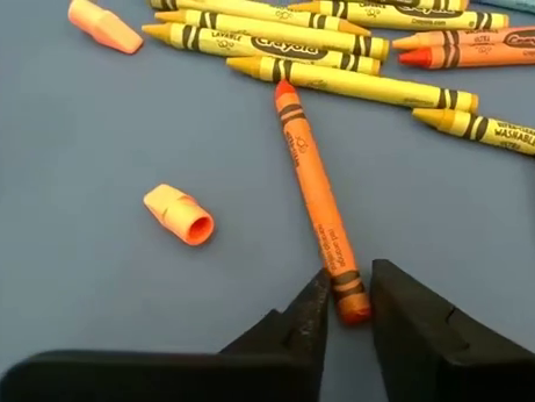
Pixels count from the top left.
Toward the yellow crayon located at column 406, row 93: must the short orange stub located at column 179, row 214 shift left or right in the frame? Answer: right
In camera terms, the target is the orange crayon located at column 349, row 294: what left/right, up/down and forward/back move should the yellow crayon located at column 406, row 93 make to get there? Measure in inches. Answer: 1.0 in to the left, 2.6 in down and 1.2 in back
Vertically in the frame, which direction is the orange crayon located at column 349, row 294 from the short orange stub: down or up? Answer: down
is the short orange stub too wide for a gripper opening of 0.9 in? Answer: no
